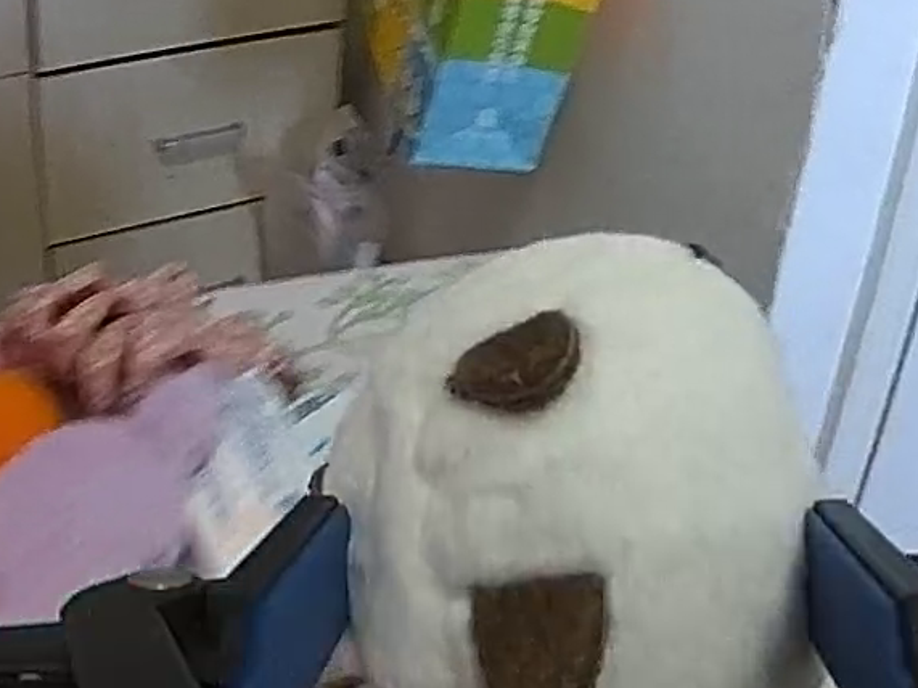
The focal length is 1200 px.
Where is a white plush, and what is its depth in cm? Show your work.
Pixel: (672, 475)
Edge pixels: (350, 516), (800, 524)
Apparent span = sqrt((800 - 350)**2 + (524 - 516)**2) = 450 px
Physical span ~ 5.4 cm
Distance = focal length * physical span / apparent span = 1200 * 5.4 / 450 = 14.4 cm
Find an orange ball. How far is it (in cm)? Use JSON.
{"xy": [2, 409], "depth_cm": 34.3}
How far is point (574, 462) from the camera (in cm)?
13.4
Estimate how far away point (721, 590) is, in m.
0.13
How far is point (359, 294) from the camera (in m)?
0.51
